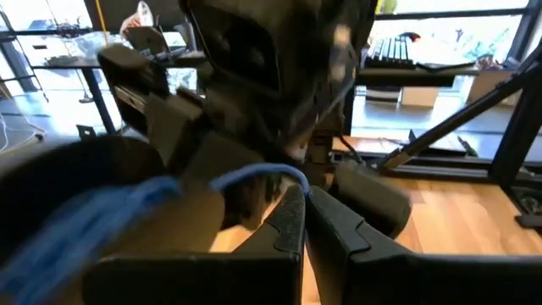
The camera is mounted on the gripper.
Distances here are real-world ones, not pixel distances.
Measure the spot at (329,123) to the spot at (271,183), straight line. A rough figure will do. Roughly 18 in.
Camera distance of the spot at (271,183)? A rough figure will do. Roughly 6 in.
Checking: how far is the spot at (329,123) from my camera right now? A rough figure will do. Roughly 23 in.
Seen from the camera, which is farther off, the spot at (32,99) or the spot at (255,147)? The spot at (32,99).
